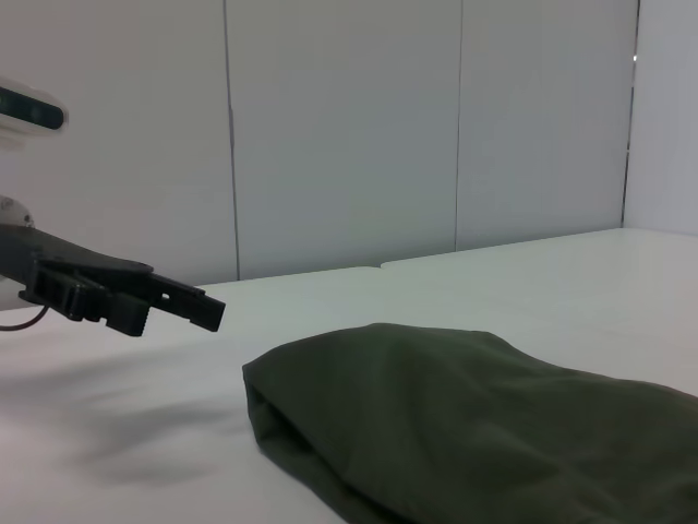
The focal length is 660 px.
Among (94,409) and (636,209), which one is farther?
(636,209)

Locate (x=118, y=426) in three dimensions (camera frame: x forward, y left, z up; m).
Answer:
(0.446, 0.158, -0.109)

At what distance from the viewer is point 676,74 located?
3.780 feet

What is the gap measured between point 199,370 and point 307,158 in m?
0.459

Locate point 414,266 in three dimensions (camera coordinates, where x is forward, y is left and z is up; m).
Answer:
(0.968, -0.088, -0.005)

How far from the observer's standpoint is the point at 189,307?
0.501 metres

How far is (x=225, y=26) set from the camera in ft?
2.790

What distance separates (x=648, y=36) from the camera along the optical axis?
1.184 meters

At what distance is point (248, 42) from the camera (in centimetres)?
86.8

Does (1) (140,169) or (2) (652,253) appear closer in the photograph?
(1) (140,169)

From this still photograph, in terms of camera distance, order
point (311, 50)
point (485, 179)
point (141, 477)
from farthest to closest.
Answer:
1. point (485, 179)
2. point (311, 50)
3. point (141, 477)

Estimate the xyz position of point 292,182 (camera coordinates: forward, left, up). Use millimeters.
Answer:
(931, 88, 114)

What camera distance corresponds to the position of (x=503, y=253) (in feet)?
3.469

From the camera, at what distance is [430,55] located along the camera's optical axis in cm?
100.8

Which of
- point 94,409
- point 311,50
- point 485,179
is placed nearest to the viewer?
point 94,409

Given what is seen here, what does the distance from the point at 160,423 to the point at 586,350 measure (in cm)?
35.7

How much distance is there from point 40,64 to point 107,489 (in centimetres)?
56.2

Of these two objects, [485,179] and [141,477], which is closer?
[141,477]

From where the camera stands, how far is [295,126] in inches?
36.21

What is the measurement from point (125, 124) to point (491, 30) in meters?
0.586

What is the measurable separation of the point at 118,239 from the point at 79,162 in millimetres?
102

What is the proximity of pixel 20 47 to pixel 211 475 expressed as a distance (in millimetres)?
584

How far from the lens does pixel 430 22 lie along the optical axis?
99.6 centimetres
